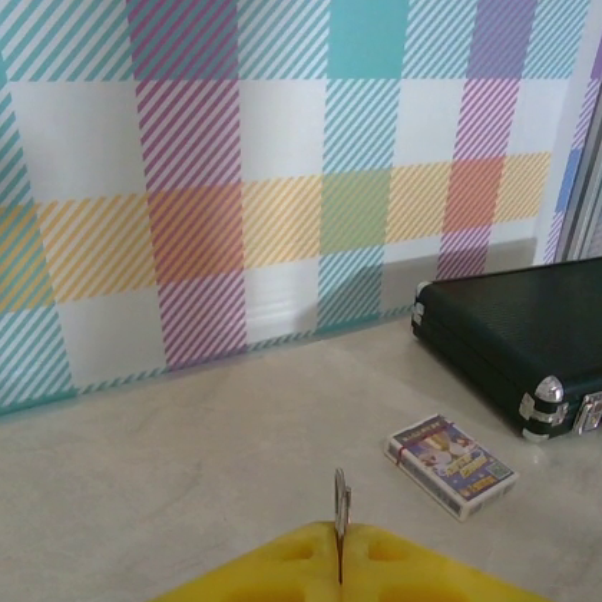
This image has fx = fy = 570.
(1) Is the black case at 562,343 to the left or right of the small box at 447,463 in the image?
Solution: Right
(2) In this photo, which way must the small box at 447,463 travel vertically to reach the black case at 562,343: up or down?
Solution: Up
